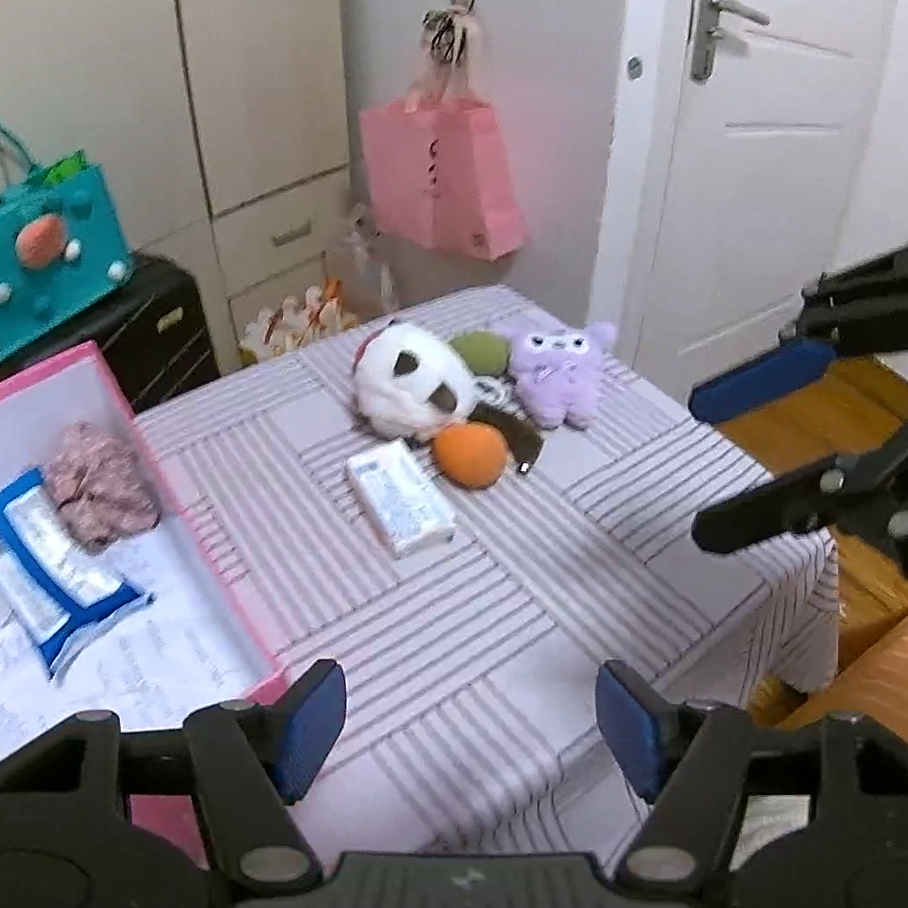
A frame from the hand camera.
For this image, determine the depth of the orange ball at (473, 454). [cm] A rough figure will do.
I'd say 42 centimetres.

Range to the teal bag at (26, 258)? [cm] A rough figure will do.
69 centimetres from the camera.

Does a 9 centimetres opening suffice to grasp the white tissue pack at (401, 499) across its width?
yes

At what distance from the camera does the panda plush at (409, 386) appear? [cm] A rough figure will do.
Somewhere near 42 centimetres.

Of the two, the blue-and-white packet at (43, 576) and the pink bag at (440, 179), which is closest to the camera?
Closer: the blue-and-white packet

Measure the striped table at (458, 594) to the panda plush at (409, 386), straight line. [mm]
I'd say 141 millimetres.

